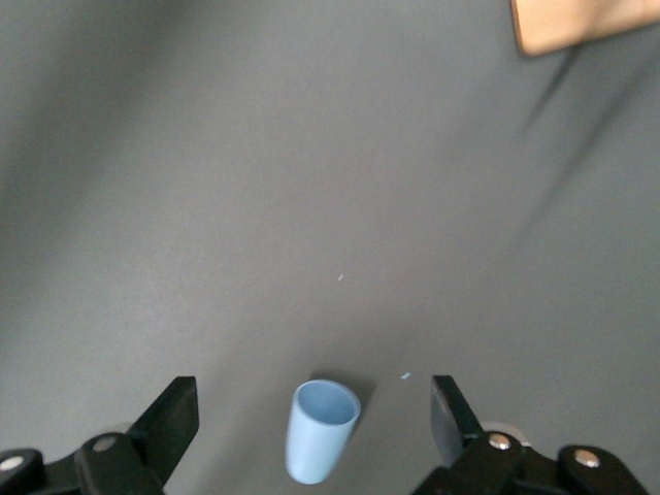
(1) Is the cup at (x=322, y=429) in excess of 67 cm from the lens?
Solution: no
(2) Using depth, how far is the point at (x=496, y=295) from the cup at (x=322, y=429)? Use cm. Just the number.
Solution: 25.8
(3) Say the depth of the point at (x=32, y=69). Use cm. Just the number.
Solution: 42.7
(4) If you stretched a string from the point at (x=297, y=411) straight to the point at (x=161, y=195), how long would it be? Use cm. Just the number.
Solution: 29.2
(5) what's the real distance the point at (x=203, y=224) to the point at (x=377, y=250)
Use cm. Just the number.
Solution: 20.6
